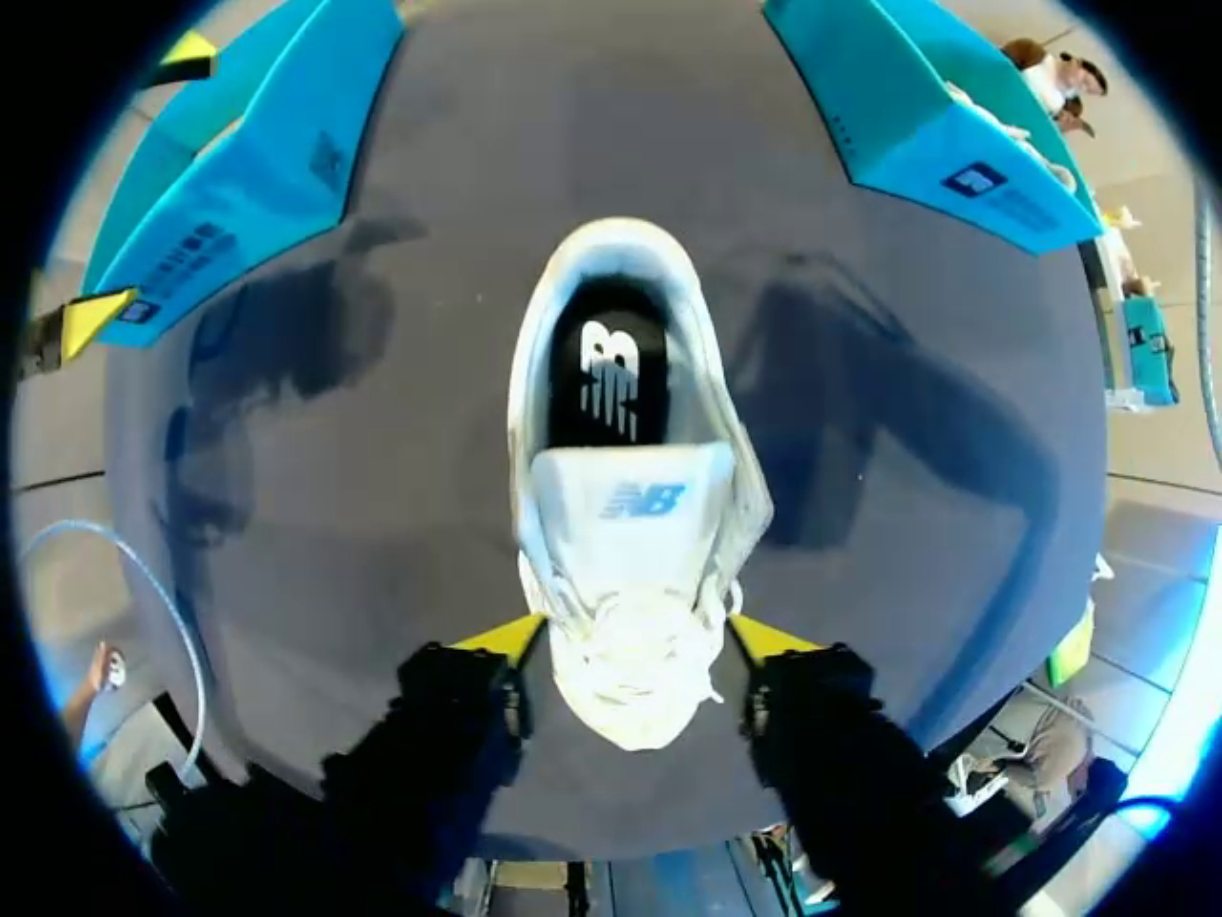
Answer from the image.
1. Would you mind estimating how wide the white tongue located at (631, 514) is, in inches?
Maybe 2.3 in.
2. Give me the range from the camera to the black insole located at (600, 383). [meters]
It's roughly 0.190 m from the lens.
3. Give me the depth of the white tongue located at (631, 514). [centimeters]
Close to 12.6 cm.
